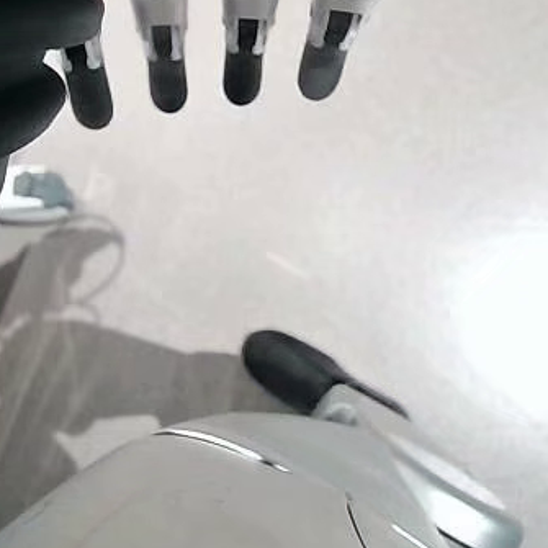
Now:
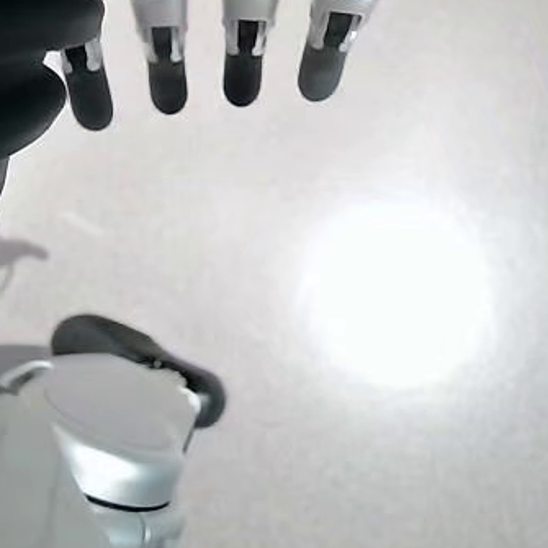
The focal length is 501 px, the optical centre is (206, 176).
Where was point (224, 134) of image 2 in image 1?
[417, 166]
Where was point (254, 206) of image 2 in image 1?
[447, 241]
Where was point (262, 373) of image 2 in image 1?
[449, 411]
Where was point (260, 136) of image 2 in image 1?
[457, 170]
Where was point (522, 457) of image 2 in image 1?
out of view
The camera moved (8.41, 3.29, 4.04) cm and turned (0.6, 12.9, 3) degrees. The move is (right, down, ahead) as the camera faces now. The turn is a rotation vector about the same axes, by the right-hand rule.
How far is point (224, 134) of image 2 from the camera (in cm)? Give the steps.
Same point in image 1: (417, 166)
Lens distortion: small
Without the rotation = (417, 166) rotated by (-0.6, -12.9, -3) degrees = (293, 164)
Disparity in x = 293 - 224 = 69 px
Pixels from centre = 293 - 206 = 87 px
Depth = (focal length * move right - pixels from centre * move ahead) / disparity = (501 * 8.41 - 87 * 4.04) / 69 = (4213.41 - 351.48) / 69 = 3861.93 / 69 = 56.0 cm
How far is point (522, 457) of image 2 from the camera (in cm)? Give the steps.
Same point in image 1: out of view, so can't triangulate
Depth by eye ~ 50.5 cm
